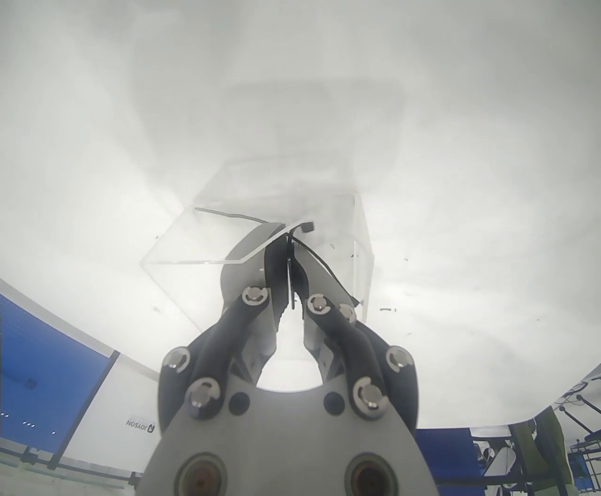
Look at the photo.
1. What is the distance between the camera and point (191, 265)? Measure in inches.
6.2 inches.
2. What is the distance between the camera and point (503, 382)? Measure in inches.
9.4 inches.
3. What is the distance between the camera and point (444, 212)? Measure in inches.
4.1 inches.
4. What is the distance between the camera and point (228, 178)? Measure in inches.
4.2 inches.
5. What is the distance between the camera and point (490, 121)? Measure in inches.
3.0 inches.
